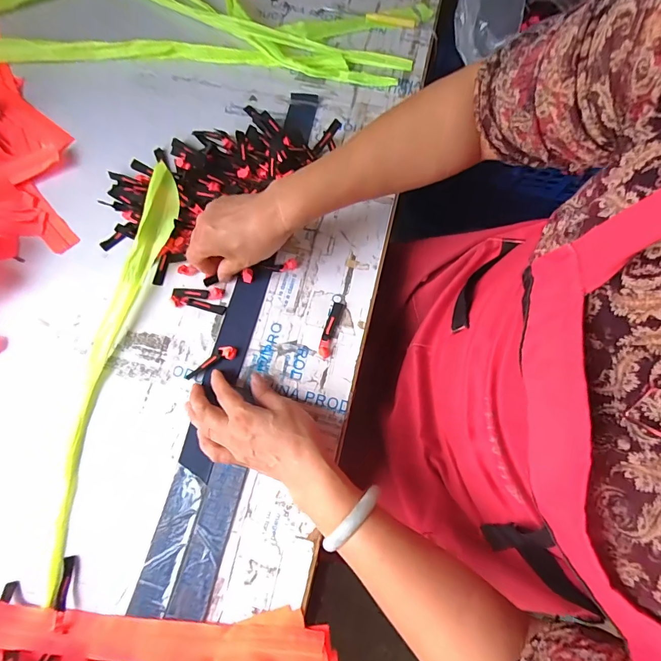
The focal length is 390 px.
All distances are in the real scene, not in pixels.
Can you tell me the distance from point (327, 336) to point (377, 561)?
8.90 inches

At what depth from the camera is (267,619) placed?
1.224 feet

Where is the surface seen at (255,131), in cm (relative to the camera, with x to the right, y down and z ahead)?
(-9.8, -26.2, 51.3)

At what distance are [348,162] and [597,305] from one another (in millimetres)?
241

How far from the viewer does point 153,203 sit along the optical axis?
452 mm

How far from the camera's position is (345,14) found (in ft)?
1.90

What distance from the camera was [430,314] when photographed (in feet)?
1.55

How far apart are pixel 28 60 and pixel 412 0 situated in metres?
0.56

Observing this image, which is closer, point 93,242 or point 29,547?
point 29,547

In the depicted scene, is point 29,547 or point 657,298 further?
point 29,547

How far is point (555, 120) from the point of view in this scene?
272mm

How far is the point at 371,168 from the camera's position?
36.3cm

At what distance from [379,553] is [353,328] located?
227mm

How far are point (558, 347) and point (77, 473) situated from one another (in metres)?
0.47

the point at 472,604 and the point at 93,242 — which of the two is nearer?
the point at 472,604

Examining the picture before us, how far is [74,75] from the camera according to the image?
1.792 feet

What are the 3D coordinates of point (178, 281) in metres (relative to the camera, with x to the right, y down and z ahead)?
(-0.183, -0.059, 0.469)

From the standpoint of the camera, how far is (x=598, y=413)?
9.07 inches

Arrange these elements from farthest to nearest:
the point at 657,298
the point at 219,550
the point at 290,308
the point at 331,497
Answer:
the point at 290,308
the point at 219,550
the point at 331,497
the point at 657,298

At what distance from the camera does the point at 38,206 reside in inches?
19.68

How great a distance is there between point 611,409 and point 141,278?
0.46m

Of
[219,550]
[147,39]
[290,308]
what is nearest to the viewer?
[219,550]

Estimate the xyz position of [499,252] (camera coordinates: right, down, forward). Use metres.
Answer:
(0.200, -0.092, 0.460)
